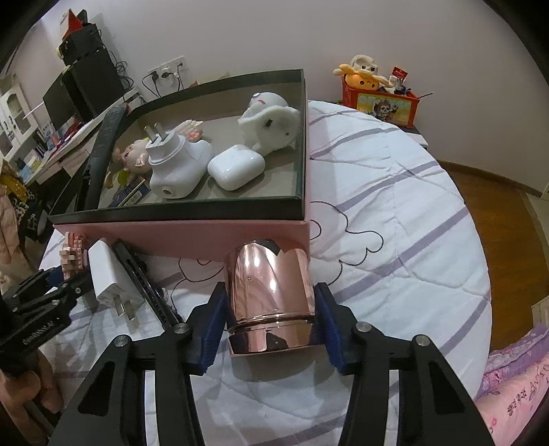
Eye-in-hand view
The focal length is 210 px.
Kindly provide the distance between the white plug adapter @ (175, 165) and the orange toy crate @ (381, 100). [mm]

Somewhere around 879 mm.

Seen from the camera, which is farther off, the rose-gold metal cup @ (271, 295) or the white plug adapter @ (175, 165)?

The white plug adapter is deeper.

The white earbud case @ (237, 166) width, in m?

Close to 0.040 m.

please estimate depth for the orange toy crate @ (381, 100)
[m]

0.648 m from the camera.

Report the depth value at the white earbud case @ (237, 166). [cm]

The camera is 15.9 cm from the white earbud case @ (237, 166).

